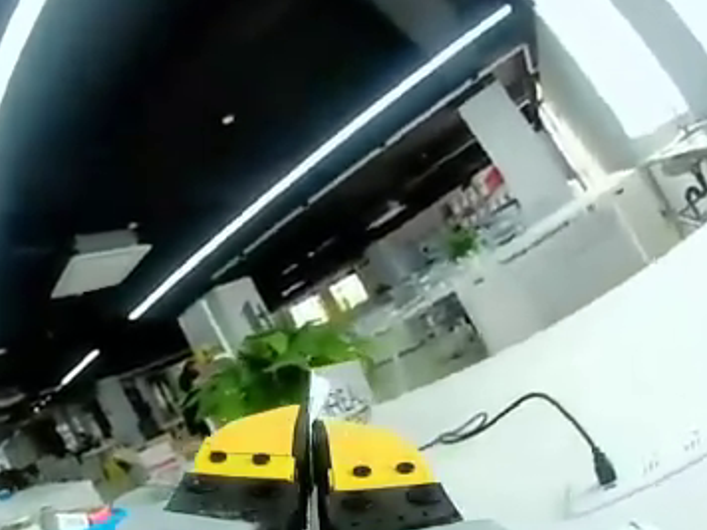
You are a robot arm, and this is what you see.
Q: Is the spot at x=491, y=396 at a shallower depth than the spot at x=279, y=443? Answer yes or no.
A: no
Q: Is the plant at x=267, y=368 at a shallower depth than the spot at x=62, y=173? Answer yes or no.
A: yes
Q: Is the spot at x=384, y=86 at a shallower depth than the spot at x=86, y=189? Answer yes or no.
A: no
Q: Is the spot at x=263, y=2 at a shallower depth than the spot at x=392, y=54? Answer yes or no.
A: yes
Q: how far apart the spot at x=86, y=189 and the plant at x=267, y=368
A: They're about 2.94 m apart.
